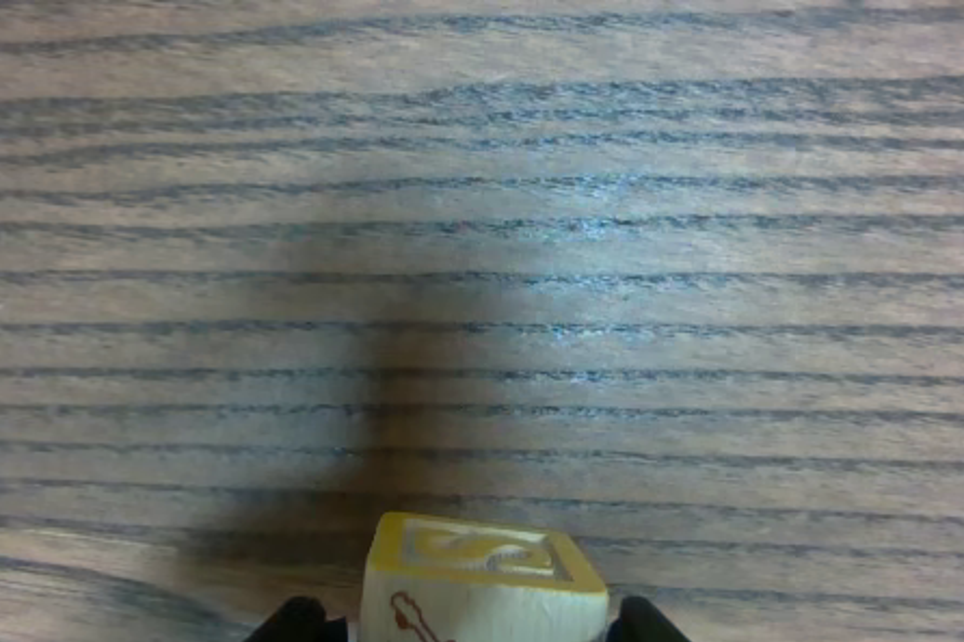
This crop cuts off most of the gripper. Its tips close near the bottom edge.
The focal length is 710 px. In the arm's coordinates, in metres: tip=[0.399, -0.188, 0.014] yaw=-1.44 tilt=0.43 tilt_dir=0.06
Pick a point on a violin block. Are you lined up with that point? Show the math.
Violin block: at (485, 595)
Going straight down, the gripper lands at: (444, 638)
Error right in the picture ~ 0.004 m
Error up in the picture ~ 0.010 m
Picture right, in the arm's axes = (cos(yaw), sin(yaw)) = (cos(-1.44), sin(-1.44)) = (0.130, -0.991)
Picture up, in the arm's axes = (-sin(yaw), cos(yaw)) = (0.991, 0.130)
Move = error right * picture right + error up * picture up = 0.004 * (0.130, -0.991) + 0.010 * (0.991, 0.130) = (0.010, -0.003) m
Goal = tip + move = (0.399, -0.188) + (0.010, -0.003) = (0.409, -0.191) m
Distance to move = sqrt(0.010**2 + (-0.003)**2) = 0.010 m
Lined up (within 0.02 m)? 0.010 < 0.02, so yes
